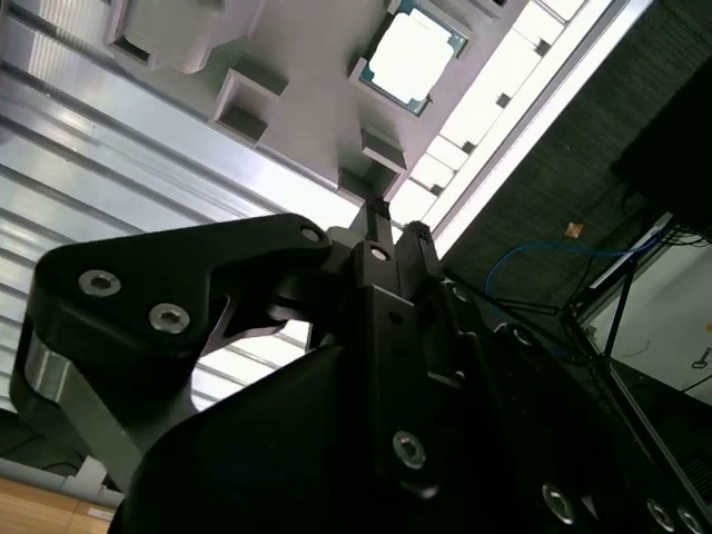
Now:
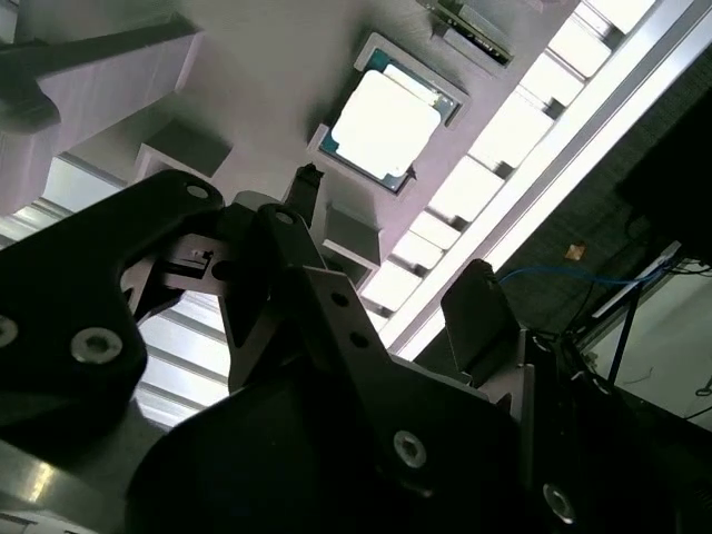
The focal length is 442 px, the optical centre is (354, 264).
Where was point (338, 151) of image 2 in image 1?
[373, 80]
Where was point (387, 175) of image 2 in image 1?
[411, 99]
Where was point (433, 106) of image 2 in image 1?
[447, 41]
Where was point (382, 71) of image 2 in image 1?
[408, 14]
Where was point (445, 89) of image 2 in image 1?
[456, 28]
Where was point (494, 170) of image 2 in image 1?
[496, 102]
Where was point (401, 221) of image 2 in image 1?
[420, 144]
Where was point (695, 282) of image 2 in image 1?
[689, 254]
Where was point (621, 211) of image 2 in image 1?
[617, 190]
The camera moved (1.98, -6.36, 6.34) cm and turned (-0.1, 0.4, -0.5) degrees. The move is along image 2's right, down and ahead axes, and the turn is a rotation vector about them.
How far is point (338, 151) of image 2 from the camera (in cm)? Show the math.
In image 1: (373, 80)
Lens distortion: small
With the camera's turn undone = (373, 80) rotated by (0.1, -0.4, 0.5) degrees = (372, 79)
Disparity in y = 79 - 151 = -72 px
Pixels from centre = 79 - 264 = -185 px
Depth = (focal length · move down - pixels from centre · move ahead) / disparity = (442 · (-6.36) - (-185) · 6.34) / (-72) = (-2811.12 - (-1172.9)) / (-72) = -1638.22 / (-72) = 22.8 cm
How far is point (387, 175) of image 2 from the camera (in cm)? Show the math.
In image 1: (411, 99)
Lens distortion: small
With the camera's turn undone = (411, 99) rotated by (0.1, -0.4, 0.5) degrees = (409, 99)
Disparity in y = 99 - 175 = -76 px
Pixels from centre = 99 - 264 = -165 px
Depth = (focal length · move down - pixels from centre · move ahead) / disparity = (442 · (-6.36) - (-165) · 6.34) / (-76) = (-2811.12 - (-1046.1)) / (-76) = -1765.02 / (-76) = 23.2 cm
